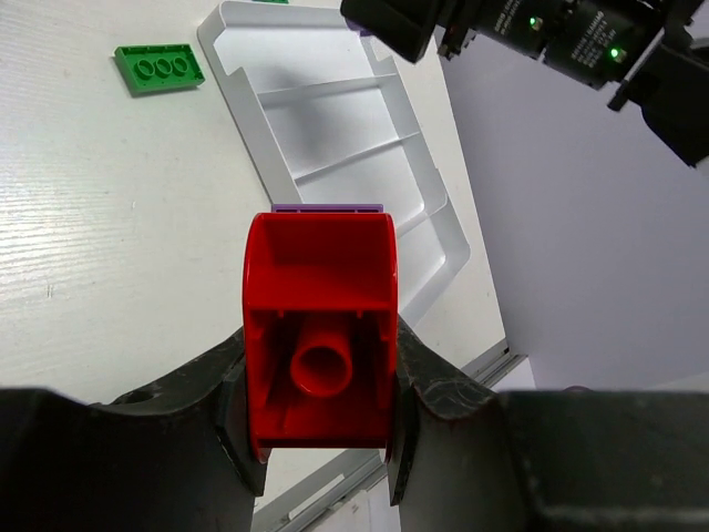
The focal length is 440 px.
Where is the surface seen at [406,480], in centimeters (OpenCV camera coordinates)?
(1.1, 3.8, 7.9)

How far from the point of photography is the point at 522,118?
2.420 ft

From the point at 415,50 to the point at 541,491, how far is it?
1.137ft

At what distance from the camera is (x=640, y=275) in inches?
26.14

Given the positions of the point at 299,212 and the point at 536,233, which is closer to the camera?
the point at 299,212

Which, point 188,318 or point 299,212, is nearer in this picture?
point 299,212

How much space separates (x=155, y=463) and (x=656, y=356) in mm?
802

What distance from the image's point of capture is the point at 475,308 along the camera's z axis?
692 millimetres

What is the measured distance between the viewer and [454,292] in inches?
25.50

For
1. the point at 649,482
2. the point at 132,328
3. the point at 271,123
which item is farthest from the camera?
the point at 271,123

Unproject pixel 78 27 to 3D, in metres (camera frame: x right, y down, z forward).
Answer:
(-0.193, -0.174, 0.309)

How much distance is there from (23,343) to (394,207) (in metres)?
0.42

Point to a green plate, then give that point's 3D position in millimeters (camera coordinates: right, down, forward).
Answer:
[161, 67], at (-149, -164, 347)

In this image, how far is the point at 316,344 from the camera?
0.09 meters

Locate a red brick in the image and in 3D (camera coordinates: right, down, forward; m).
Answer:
[319, 334], at (-0.006, 0.014, 0.096)

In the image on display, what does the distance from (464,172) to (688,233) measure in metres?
0.34

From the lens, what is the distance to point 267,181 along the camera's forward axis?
1.328 feet

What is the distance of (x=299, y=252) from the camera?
10.7cm

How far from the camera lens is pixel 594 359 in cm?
72.3
